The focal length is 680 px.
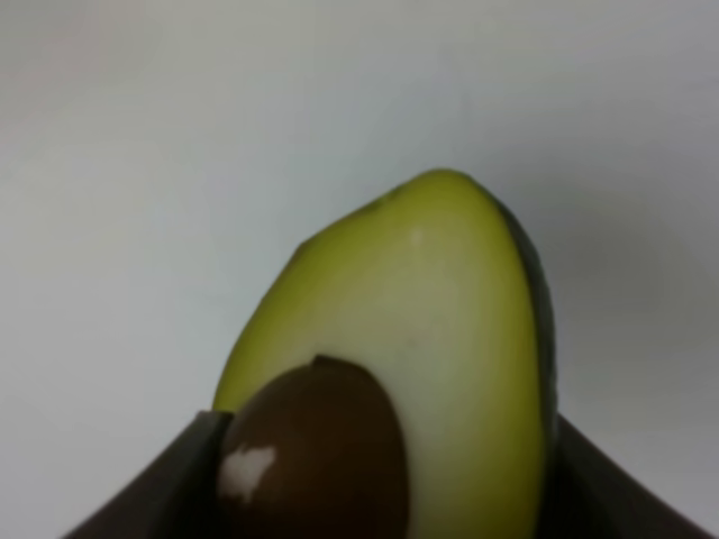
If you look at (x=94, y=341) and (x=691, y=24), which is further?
(x=94, y=341)

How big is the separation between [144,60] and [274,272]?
0.217 ft

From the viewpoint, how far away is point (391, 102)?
174 millimetres

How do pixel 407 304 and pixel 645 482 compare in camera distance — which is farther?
pixel 645 482

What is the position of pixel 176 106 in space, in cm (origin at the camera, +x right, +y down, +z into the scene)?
(-5.0, -4.5, 18.5)

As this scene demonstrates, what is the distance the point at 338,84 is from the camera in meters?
0.176

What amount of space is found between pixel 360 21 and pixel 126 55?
0.210ft

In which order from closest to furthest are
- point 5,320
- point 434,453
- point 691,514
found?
point 434,453
point 691,514
point 5,320

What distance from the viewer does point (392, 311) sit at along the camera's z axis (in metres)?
0.089

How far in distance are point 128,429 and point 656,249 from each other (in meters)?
0.158

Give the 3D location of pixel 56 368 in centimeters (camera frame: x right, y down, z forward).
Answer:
(-9.3, 2.9, 20.9)

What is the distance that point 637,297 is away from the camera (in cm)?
17.3

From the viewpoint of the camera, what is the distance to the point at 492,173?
6.83 inches

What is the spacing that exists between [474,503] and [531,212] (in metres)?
0.105

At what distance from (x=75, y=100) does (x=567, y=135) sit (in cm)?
13.1

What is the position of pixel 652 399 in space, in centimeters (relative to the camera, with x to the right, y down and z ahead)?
(7.5, 3.3, 17.8)

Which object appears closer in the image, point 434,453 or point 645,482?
point 434,453

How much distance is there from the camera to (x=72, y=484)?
21.7cm

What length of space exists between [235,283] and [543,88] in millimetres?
96

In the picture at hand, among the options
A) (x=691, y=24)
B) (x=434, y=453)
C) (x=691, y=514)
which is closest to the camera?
(x=434, y=453)

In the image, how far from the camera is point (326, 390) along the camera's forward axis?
8.6 cm

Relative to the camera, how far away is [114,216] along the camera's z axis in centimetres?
19.5

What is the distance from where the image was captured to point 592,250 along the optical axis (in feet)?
0.568
